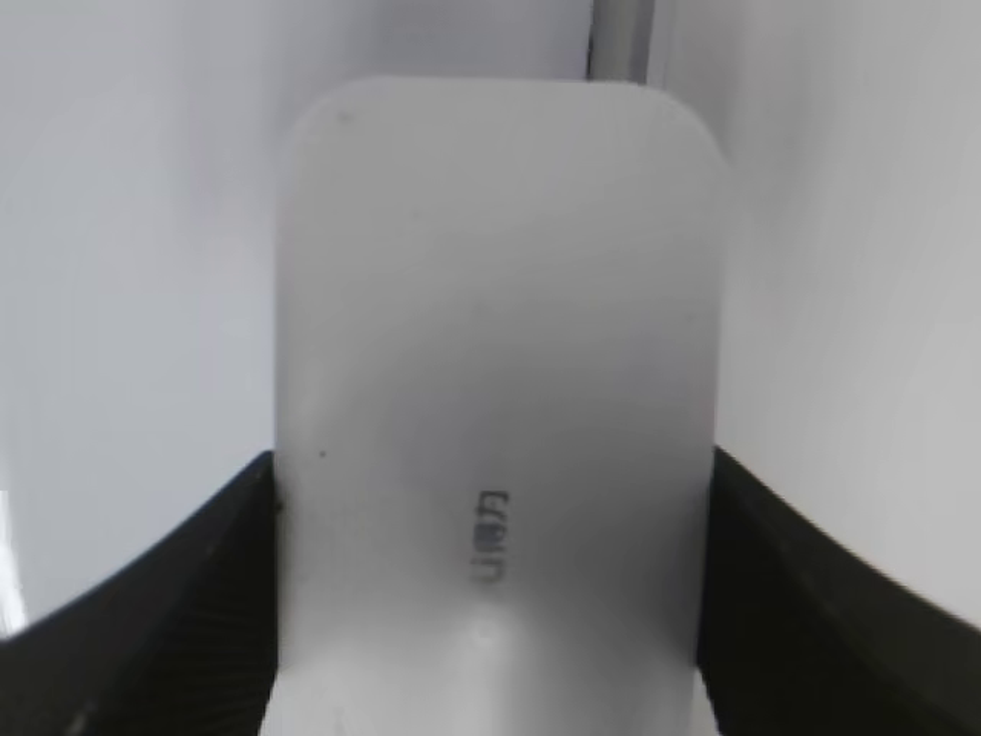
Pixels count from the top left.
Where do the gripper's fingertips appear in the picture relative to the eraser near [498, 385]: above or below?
below
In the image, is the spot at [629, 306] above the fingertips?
yes
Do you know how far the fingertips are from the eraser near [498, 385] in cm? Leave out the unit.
2.8
